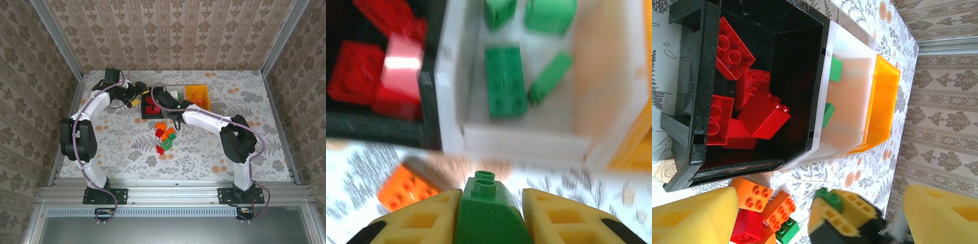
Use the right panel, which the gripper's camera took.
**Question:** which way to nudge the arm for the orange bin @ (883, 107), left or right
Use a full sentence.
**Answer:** To line up with the orange bin @ (883, 107), the gripper must shift right.

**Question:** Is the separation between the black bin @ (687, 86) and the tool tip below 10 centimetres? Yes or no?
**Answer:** No.

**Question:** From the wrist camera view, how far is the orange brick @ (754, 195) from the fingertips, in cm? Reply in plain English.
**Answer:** Straight-line range from the fingertips to the orange brick @ (754, 195): 17.7 centimetres.

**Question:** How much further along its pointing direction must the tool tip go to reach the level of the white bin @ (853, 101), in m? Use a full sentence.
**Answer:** The axial distance from the jaws to the white bin @ (853, 101) is 0.228 metres.

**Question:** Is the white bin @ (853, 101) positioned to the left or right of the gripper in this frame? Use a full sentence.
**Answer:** Relative to the end effector, the white bin @ (853, 101) falls on the right.

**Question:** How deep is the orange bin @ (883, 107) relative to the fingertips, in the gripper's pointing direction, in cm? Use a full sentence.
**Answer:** The approach-axis offset between the TCP and the orange bin @ (883, 107) is 30.5 centimetres.

